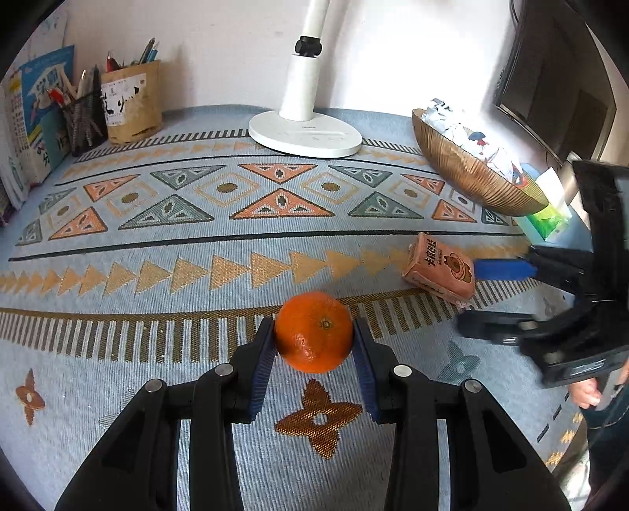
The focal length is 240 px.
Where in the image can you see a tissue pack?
[550,208]

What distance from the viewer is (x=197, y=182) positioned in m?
0.20

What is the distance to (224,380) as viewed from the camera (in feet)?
0.23

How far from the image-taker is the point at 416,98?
14.22 inches

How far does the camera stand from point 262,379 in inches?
3.26

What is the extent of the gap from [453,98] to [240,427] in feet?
1.98

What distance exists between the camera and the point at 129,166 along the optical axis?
20.8cm

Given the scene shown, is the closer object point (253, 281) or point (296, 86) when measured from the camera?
point (253, 281)

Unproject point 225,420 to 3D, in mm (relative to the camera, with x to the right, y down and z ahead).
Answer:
(-25, 47, 57)

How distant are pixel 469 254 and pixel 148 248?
0.28 meters

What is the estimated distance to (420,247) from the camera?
0.16 m

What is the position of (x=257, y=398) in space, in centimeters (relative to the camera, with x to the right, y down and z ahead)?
(-1.9, 4.7, 7.3)

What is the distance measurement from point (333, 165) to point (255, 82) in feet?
0.71

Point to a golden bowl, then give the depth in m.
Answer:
[468, 173], 0.229 m

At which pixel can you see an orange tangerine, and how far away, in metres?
(315,332), 0.097 metres

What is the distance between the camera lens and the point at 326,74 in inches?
12.28

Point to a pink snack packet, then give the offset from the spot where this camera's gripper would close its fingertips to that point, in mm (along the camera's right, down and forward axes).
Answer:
(438, 268), offset (91, -30, 26)

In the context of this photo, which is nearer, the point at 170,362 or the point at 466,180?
the point at 170,362

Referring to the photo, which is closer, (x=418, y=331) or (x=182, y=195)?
(x=418, y=331)

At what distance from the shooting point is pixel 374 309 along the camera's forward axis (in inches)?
5.85

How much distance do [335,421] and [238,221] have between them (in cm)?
15.1
